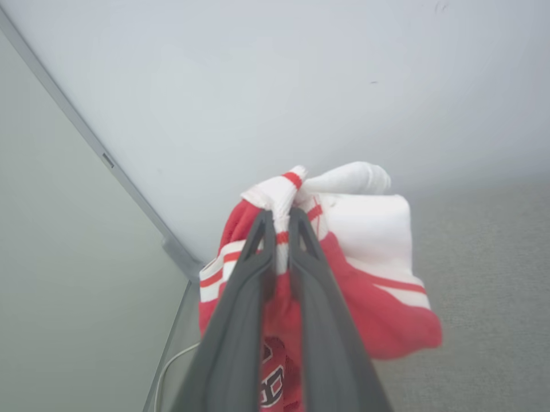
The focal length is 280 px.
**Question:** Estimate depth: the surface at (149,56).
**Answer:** 51.9 cm

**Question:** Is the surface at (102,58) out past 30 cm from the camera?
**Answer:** Yep

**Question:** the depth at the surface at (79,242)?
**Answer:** 57.6 cm

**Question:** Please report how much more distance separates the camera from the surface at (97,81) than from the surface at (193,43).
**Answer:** 8.7 cm

